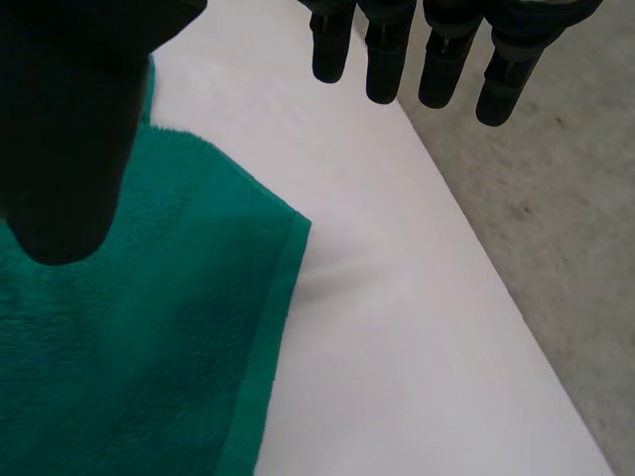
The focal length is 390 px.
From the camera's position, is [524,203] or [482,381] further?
[524,203]

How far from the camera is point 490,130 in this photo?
554 mm

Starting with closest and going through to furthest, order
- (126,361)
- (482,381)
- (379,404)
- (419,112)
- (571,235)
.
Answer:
(126,361) → (379,404) → (482,381) → (571,235) → (419,112)

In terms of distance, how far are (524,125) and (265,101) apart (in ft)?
1.172

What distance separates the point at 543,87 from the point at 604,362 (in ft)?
1.179

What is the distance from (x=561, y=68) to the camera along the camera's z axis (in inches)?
19.24

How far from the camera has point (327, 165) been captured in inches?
16.20

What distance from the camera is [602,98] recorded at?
463 mm

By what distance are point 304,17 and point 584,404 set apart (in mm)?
658

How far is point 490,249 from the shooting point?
571 millimetres

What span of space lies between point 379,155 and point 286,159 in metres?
0.173

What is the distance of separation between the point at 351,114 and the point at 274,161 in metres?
0.195

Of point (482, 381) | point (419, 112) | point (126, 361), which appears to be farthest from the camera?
point (419, 112)

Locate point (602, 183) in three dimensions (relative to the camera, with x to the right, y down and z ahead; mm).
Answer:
(351, -62, 471)

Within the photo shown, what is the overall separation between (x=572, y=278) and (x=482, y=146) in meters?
0.215

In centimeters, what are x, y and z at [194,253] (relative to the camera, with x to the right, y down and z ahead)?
(-7.7, 1.2, 25.3)

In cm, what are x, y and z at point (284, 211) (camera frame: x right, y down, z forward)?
(-2.5, -1.9, 32.4)

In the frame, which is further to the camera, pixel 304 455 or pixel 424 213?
pixel 424 213

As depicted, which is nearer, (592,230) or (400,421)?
(400,421)

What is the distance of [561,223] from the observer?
50.6cm

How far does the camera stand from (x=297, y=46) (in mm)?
504

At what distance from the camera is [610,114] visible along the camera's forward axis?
1.505 ft

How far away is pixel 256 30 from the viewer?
0.456 meters
